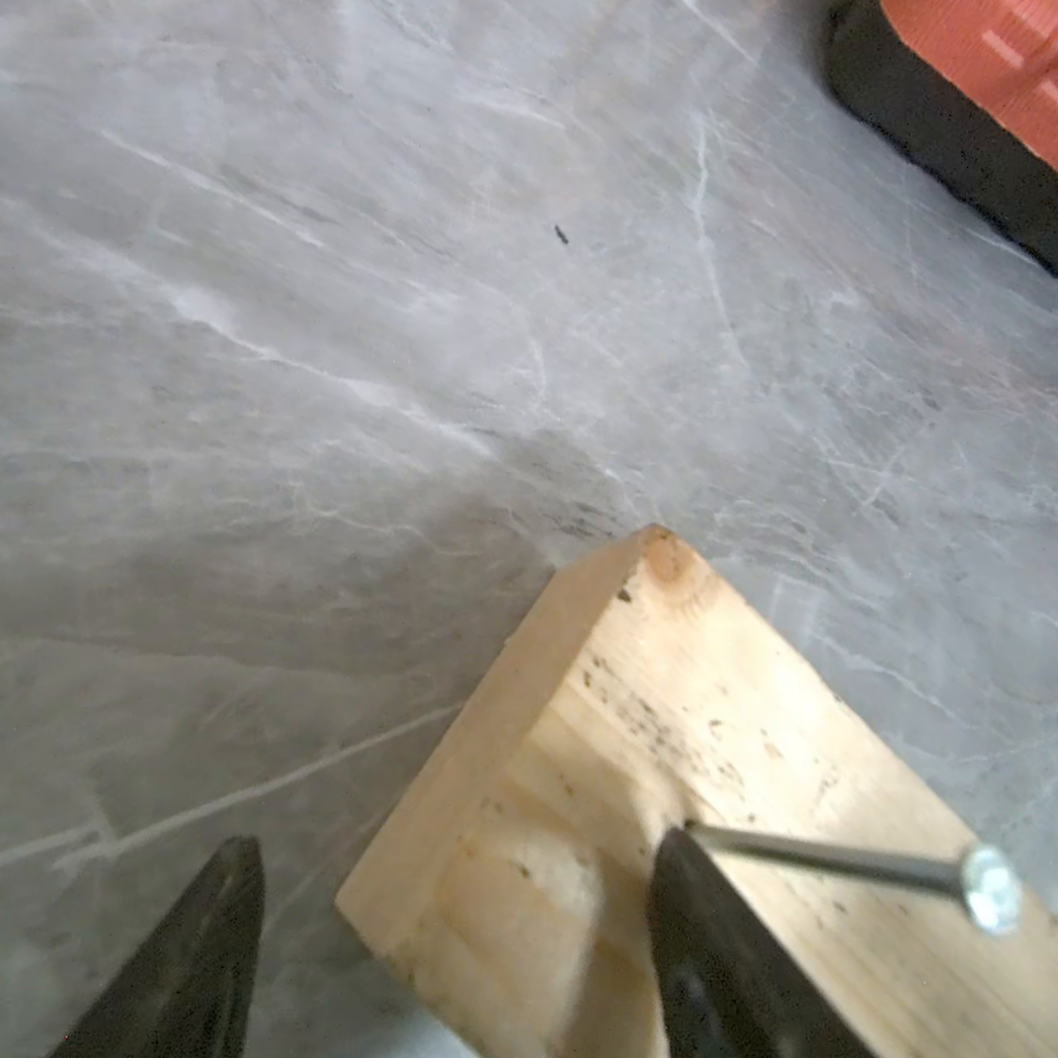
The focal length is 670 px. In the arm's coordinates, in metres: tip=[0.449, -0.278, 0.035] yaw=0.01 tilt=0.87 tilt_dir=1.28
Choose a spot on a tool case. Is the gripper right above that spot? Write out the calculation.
Tool case: pixel (983, 38)
Going straight down, the gripper lands at: (450, 876)
Gap right in the picture ≈ 0.185 m
Gap up in the picture ≈ 0.224 m
Picture right, in the arm's axes = (cos(yaw), sin(yaw)) = (cos(0.01), sin(0.01)) = (1.000, 0.010)
Picture up, in the arm's axes = (-sin(yaw), cos(yaw)) = (-0.010, 1.000)
Move = gap right * picture right + gap up * picture up = 0.185 * (1.000, 0.010) + 0.224 * (-0.010, 1.000) = (0.183, 0.226) m
Target = tip + move = (0.449, -0.278) + (0.183, 0.226) = (0.632, -0.052) m
Distance to move = sqrt(0.183^2 + 0.226^2) = 0.291 m
Lined up (within 0.02 m)? 0.291 >= 0.02, so no
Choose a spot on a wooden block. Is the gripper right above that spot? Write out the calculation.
Wooden block: pixel (687, 788)
Going straight down, the gripper lands at: (450, 876)
Gap right in the picture ≈ 0.036 m
Gap up in the picture ≈ 0.011 m
Picture right, in the arm's axes = (cos(yaw), sin(yaw)) = (cos(0.01), sin(0.01)) = (1.000, 0.010)
Picture up, in the arm's axes = (-sin(yaw), cos(yaw)) = (-0.010, 1.000)
Move = gap right * picture right + gap up * picture up = 0.036 * (1.000, 0.010) + 0.011 * (-0.010, 1.000) = (0.036, 0.011) m
Target = tip + move = (0.449, -0.278) + (0.036, 0.011) = (0.485, -0.267) m
Distance to move = sqrt(0.036^2 + 0.011^2) = 0.038 m
Lined up (within 0.02 m)? 0.038 >= 0.02, so no
